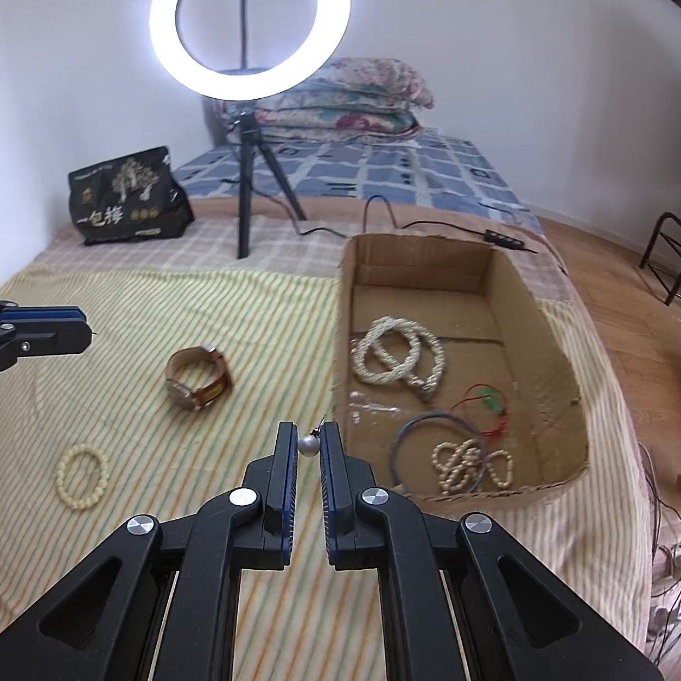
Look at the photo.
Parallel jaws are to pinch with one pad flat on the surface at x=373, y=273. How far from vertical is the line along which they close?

approximately 74 deg

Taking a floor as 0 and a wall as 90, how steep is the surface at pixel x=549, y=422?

approximately 78 deg

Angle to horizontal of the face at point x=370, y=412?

approximately 1 deg

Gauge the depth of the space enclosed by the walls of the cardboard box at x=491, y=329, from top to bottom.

approximately 6 cm

